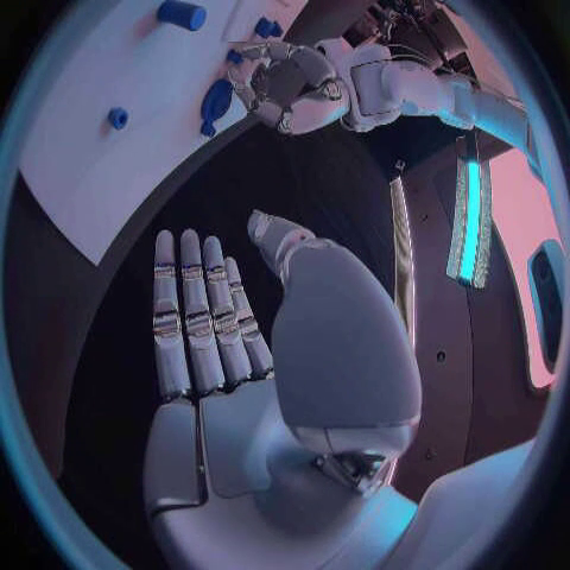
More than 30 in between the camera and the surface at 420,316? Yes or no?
yes
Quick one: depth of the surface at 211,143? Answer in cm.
29.2
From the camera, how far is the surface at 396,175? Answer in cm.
219.9
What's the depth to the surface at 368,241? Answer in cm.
134.5
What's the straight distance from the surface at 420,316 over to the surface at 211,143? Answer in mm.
1972
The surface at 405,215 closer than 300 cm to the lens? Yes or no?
yes
